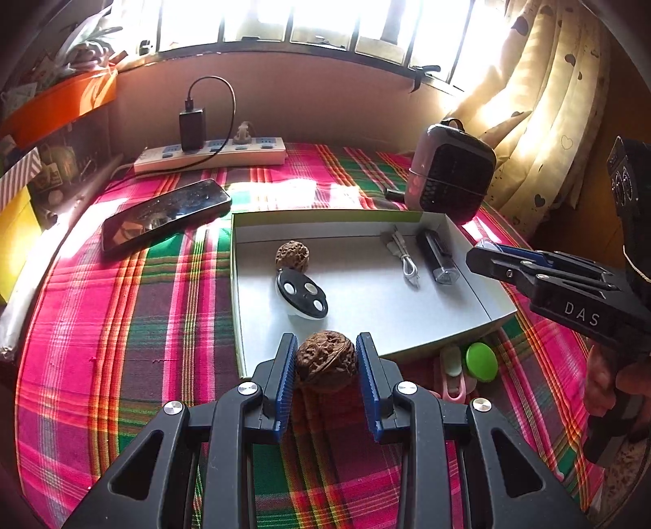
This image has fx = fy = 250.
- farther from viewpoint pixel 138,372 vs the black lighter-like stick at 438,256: the black lighter-like stick at 438,256
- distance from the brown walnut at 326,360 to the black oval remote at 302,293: 0.078 m
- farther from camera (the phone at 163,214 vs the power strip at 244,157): the power strip
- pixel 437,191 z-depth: 0.283 m
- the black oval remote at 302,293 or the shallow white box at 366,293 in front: the black oval remote
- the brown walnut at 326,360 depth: 0.103 m
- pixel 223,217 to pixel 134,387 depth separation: 0.130 m
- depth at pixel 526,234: 0.730 m
